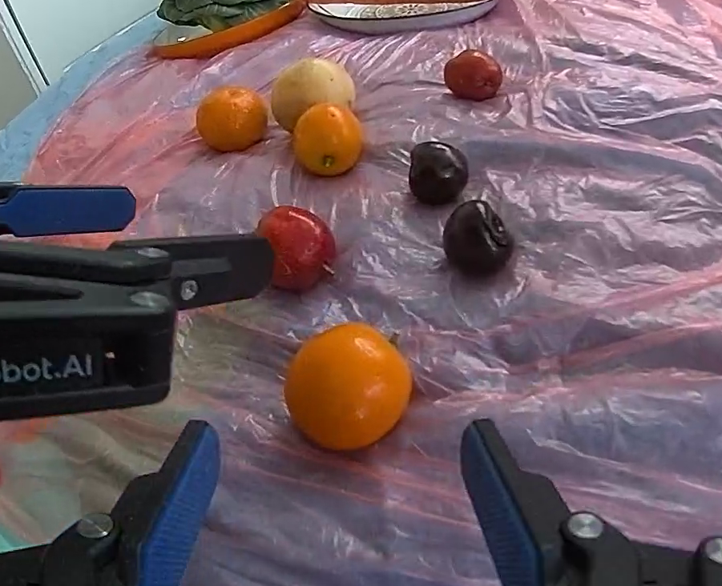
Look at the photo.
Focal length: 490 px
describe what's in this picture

Robot grippers reach over a table covered in thin pinkish plastic, with orange, red, dark and pale round produce scattered on it and plates at the back.

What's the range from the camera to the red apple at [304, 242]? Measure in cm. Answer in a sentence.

The range from the camera to the red apple at [304, 242] is 19.7 cm.

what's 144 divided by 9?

It's 16

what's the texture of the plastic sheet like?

Wrinkled and shiny

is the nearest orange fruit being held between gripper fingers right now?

No, it's resting on the plastic-covered surface.

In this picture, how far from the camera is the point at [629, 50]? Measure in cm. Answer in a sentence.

The distance between the lens and the point at [629, 50] is 26.6 cm.

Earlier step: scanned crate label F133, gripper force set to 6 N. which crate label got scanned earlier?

The scanned crate label was F133.

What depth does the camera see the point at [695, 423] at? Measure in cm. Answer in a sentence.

Relative to the camera, the point at [695, 423] sits at a depth of 12.7 cm.

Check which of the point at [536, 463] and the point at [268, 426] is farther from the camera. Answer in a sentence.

Measured from the camera, the farther of the point at [536, 463] and the point at [268, 426] is the point at [268, 426].

